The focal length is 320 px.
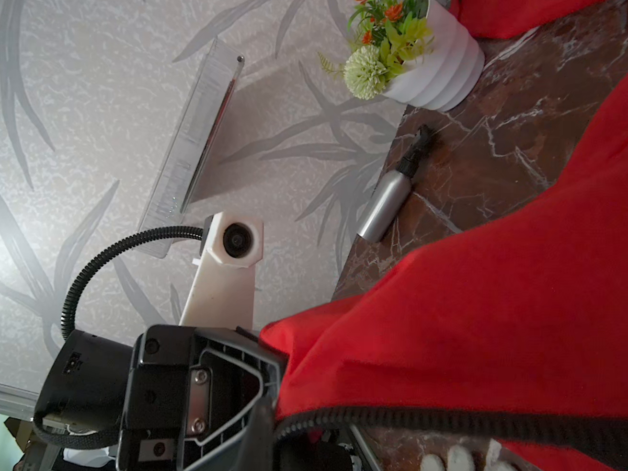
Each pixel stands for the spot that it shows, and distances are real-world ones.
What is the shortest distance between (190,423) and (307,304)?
1.905 feet

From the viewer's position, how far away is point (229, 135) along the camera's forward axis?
2.075 feet

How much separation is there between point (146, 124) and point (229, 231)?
501 millimetres

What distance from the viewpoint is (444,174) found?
0.487 metres

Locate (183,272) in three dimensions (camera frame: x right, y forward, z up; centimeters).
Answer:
(-27.7, 65.1, -7.3)

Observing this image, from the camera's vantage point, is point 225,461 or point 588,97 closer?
point 225,461

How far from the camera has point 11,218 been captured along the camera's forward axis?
536 mm

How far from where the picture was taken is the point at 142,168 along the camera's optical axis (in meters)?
0.593

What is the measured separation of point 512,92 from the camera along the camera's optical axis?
0.423 metres

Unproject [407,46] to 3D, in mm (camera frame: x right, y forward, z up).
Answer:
(115, 422, 224)

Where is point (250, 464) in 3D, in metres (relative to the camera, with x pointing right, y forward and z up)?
(-0.014, 0.067, -0.045)

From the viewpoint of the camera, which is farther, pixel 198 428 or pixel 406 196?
pixel 406 196

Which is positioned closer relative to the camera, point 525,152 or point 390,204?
point 525,152

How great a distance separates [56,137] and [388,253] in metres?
0.627

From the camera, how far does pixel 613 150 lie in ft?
0.928

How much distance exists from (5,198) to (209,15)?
50.2 cm

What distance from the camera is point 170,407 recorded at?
0.170m

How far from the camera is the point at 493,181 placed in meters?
0.404

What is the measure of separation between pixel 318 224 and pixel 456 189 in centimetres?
31.7

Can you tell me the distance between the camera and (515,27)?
436 millimetres

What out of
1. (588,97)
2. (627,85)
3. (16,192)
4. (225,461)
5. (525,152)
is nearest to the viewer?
(225,461)

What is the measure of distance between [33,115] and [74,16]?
0.605 ft

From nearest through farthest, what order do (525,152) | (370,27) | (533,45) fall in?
(525,152) < (533,45) < (370,27)
